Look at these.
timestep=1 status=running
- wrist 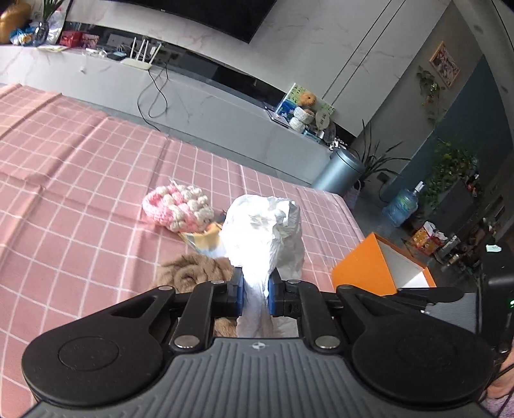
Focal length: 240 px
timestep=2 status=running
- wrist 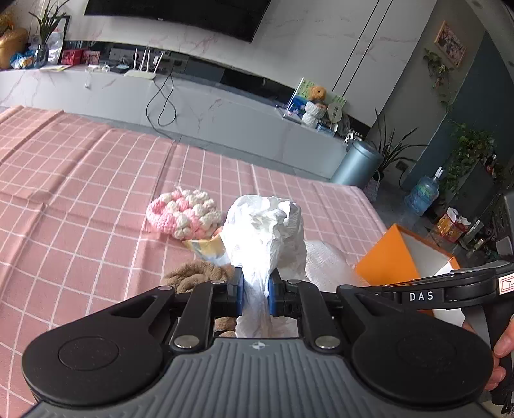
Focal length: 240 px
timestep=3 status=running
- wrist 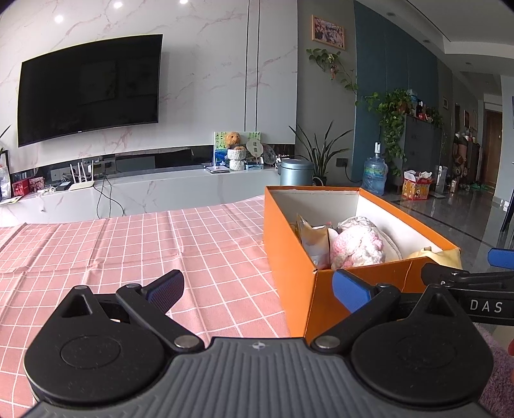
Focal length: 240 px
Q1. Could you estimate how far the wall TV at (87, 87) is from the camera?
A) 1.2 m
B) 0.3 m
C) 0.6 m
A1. A

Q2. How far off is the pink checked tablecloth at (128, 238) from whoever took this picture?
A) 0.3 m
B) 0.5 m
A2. B

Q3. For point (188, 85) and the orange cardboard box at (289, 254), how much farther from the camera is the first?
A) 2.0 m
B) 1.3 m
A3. B

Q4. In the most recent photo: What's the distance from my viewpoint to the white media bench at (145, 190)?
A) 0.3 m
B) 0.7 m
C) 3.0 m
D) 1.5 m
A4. D

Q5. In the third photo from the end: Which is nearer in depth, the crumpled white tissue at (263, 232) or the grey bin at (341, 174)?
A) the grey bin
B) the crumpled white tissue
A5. B

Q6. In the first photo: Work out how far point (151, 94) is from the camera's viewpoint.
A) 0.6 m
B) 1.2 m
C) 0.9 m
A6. B

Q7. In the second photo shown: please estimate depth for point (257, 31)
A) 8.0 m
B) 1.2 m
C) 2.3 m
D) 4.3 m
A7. B

